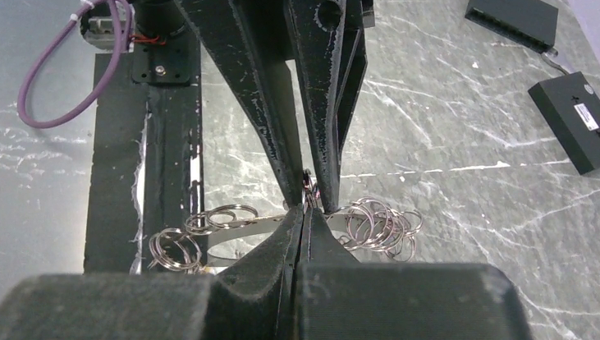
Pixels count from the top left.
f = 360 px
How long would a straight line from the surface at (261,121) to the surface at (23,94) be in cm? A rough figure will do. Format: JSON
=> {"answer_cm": 44}
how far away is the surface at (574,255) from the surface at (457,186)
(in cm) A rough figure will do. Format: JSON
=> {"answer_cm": 19}
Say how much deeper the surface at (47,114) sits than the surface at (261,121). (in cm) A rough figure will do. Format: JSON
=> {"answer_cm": 30}
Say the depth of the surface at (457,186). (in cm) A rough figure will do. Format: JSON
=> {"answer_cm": 48}
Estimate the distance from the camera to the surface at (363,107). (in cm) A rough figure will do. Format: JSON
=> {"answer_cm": 51}
